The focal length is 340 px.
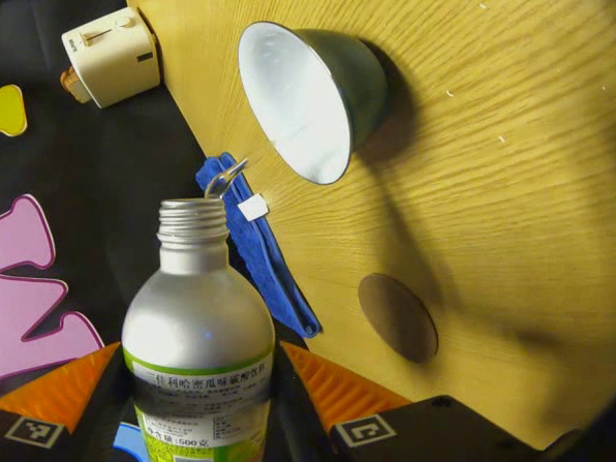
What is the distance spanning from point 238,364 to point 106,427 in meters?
0.05

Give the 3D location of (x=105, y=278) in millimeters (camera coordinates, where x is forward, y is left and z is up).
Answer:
(457, 318, -97)

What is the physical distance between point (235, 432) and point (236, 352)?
0.04 metres

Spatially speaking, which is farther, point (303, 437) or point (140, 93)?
point (140, 93)

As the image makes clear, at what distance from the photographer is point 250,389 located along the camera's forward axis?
0.335 ft

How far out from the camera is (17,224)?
38.8 cm

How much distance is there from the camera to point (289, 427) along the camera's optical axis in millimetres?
88

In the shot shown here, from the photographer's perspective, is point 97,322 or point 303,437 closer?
point 303,437

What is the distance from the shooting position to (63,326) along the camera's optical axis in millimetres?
406

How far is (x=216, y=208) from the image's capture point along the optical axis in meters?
0.11

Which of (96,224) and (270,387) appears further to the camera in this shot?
(96,224)

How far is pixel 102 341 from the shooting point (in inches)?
17.14

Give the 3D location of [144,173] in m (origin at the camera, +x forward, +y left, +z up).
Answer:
(0.519, 0.285, 0.115)

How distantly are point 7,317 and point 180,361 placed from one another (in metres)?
0.52

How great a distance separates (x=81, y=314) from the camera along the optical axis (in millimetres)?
425

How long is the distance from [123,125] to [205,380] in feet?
1.93

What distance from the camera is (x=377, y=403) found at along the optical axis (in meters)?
0.09

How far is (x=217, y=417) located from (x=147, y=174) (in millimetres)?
531

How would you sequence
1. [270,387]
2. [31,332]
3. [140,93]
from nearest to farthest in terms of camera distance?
[270,387]
[31,332]
[140,93]

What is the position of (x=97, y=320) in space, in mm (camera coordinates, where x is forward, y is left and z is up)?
(438, 324, -179)

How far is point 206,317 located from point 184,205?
4.3 centimetres

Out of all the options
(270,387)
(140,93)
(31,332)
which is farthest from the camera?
(140,93)

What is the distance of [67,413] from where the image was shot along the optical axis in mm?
61
